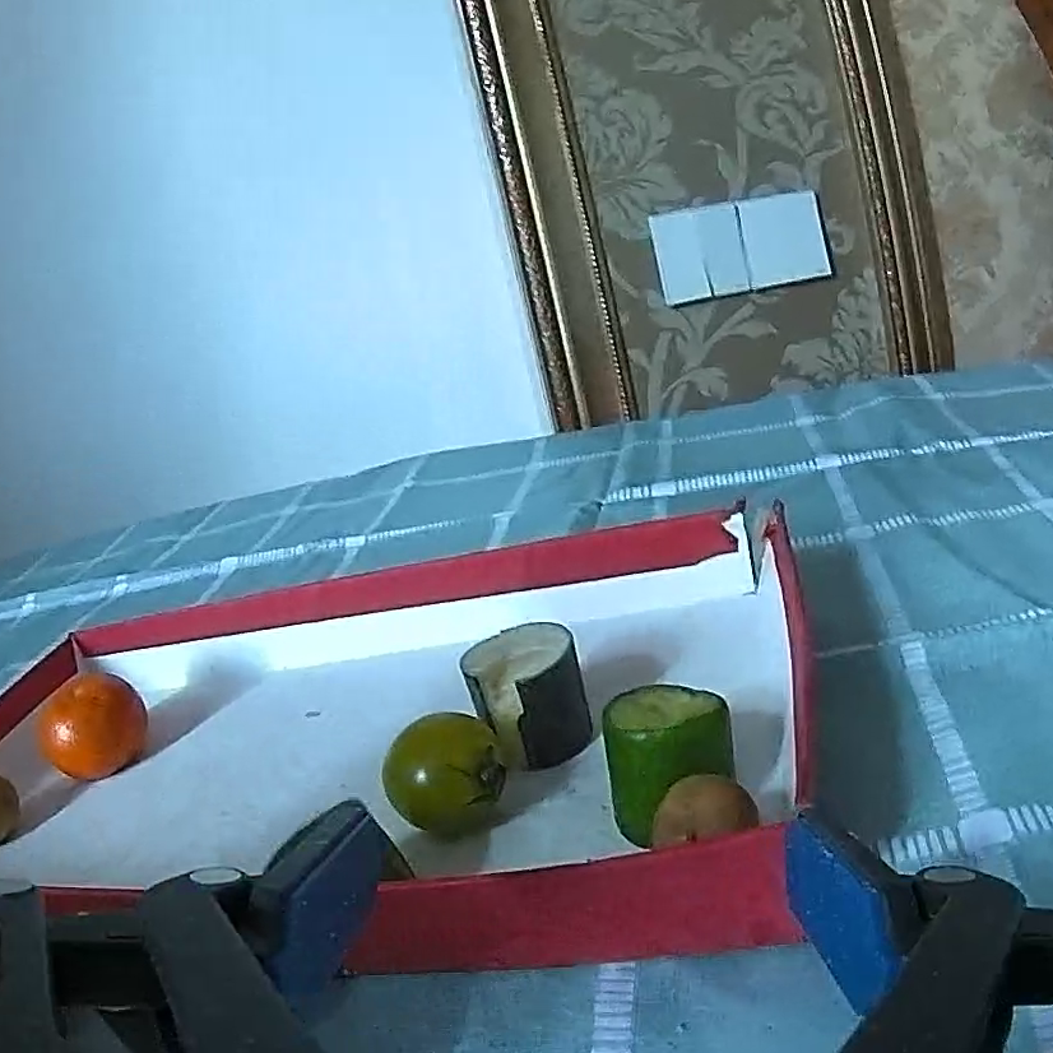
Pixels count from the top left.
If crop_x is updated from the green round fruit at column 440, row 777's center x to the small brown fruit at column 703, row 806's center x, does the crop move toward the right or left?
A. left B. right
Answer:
B. right
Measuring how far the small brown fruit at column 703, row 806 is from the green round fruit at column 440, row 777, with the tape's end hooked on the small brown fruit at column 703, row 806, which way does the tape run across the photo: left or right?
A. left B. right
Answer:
A. left
